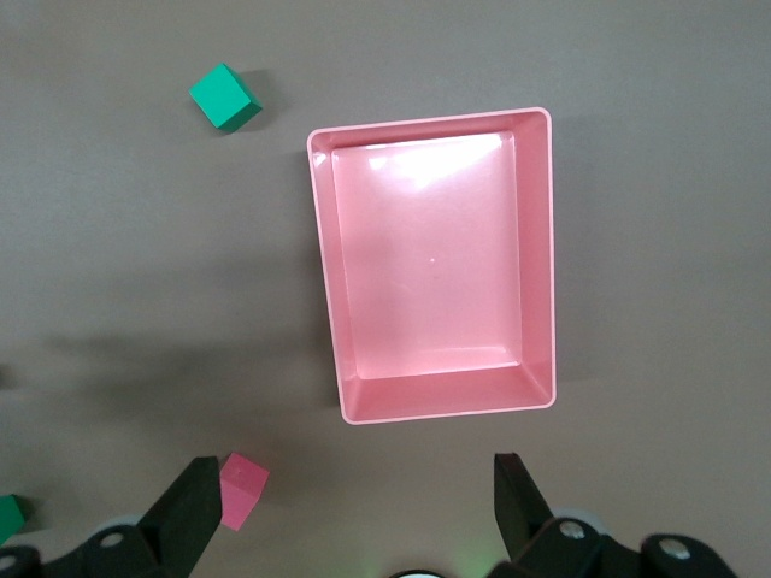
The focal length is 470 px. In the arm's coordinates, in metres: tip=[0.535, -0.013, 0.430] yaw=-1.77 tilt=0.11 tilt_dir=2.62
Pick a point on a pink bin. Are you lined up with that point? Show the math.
Pink bin: pixel (435, 205)
Spot straight below the gripper: (387, 263)
Error right in the picture ≈ 0.059 m
Error up in the picture ≈ 0.071 m
Picture right, in the arm's axes = (cos(yaw), sin(yaw)) = (cos(-1.77), sin(-1.77)) = (-0.198, -0.980)
Picture up, in the arm's axes = (-sin(yaw), cos(yaw)) = (0.980, -0.198)
Move = error right · picture right + error up · picture up = 0.059 · (-0.198, -0.980) + 0.071 · (0.980, -0.198) = (0.058, -0.072) m
New position = tip + move = (0.535, -0.013) + (0.058, -0.072) = (0.593, -0.085) m
Distance to move = √(0.058² + (-0.072)²) = 0.092 m
Lined up (within 0.02 m)? 0.092 ≥ 0.02, so no
